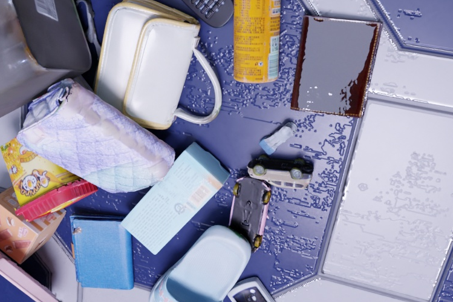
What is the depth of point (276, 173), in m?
0.754
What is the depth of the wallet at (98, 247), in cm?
92.9
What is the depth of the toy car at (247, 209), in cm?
81.4
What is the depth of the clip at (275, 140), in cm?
76.6
